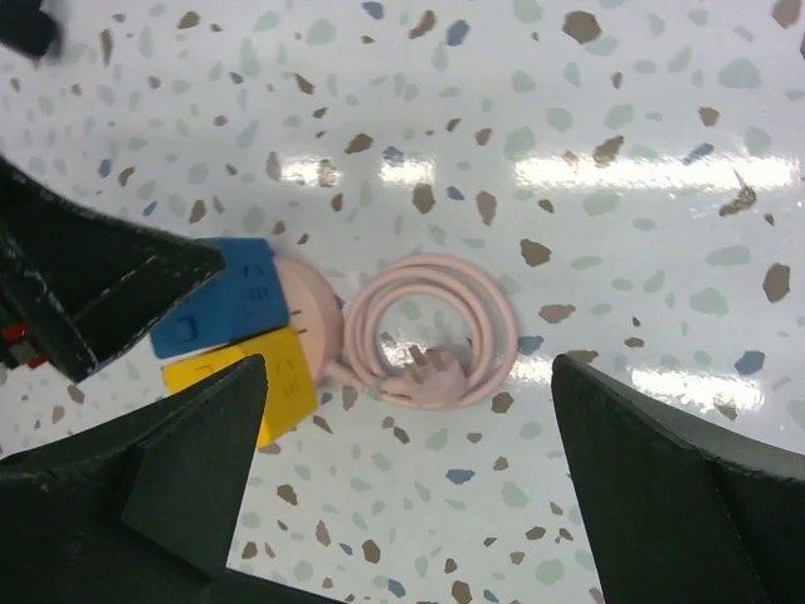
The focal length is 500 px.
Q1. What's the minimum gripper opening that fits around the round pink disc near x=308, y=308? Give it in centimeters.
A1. Best guess: 3.5 cm.

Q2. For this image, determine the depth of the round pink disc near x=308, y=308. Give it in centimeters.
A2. The round pink disc near x=308, y=308 sits about 31.8 cm away.

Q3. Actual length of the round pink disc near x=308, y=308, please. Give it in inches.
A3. around 3.0 in

